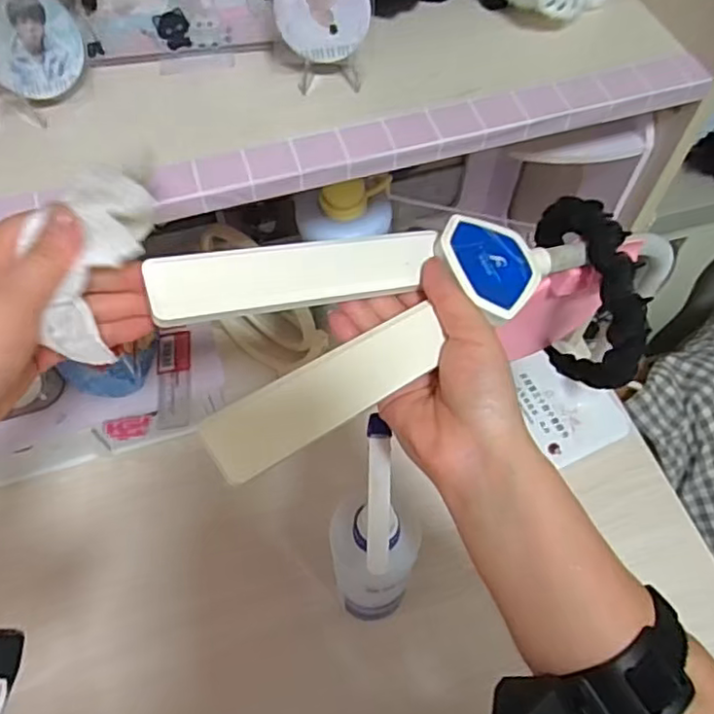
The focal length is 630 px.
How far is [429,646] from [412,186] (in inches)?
19.19

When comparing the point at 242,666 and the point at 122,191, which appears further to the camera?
the point at 242,666

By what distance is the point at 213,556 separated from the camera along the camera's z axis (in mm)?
591

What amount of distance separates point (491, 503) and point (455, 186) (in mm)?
527

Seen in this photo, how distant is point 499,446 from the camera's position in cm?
30.5

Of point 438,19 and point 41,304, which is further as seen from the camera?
point 438,19

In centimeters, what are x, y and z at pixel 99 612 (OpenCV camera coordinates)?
(-23.2, 23.1, 56.6)

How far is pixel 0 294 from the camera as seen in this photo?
27.4 centimetres

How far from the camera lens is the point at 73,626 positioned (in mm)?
559

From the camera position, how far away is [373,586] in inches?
17.39

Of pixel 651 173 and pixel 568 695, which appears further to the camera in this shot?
pixel 651 173

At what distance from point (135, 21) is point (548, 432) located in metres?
0.500

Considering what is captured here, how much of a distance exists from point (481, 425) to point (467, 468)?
0.022 meters

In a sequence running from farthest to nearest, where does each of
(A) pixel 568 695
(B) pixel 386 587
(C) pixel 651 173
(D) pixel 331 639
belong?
(D) pixel 331 639 → (C) pixel 651 173 → (B) pixel 386 587 → (A) pixel 568 695

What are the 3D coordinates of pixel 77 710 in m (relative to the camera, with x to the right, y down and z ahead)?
(-0.233, 0.296, 0.522)

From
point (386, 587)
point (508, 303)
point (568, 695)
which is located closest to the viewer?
point (568, 695)

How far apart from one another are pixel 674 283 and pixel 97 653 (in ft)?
2.816

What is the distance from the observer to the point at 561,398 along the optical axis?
2.179 ft

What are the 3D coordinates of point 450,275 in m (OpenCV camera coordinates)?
(0.052, -0.044, 0.349)

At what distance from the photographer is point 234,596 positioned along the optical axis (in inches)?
22.88

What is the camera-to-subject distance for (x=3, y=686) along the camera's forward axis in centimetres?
25.9

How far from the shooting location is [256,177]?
0.378 m

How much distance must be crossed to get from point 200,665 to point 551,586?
0.388m
